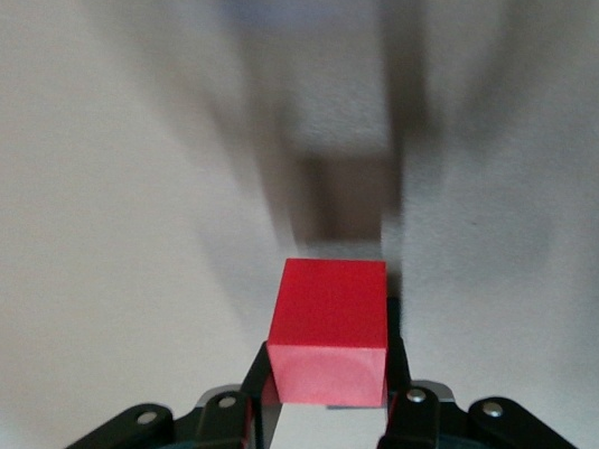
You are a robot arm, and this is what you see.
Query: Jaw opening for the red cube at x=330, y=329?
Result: The red cube at x=330, y=329: about 3.5 cm.
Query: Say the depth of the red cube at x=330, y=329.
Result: I'd estimate 13.0 cm.
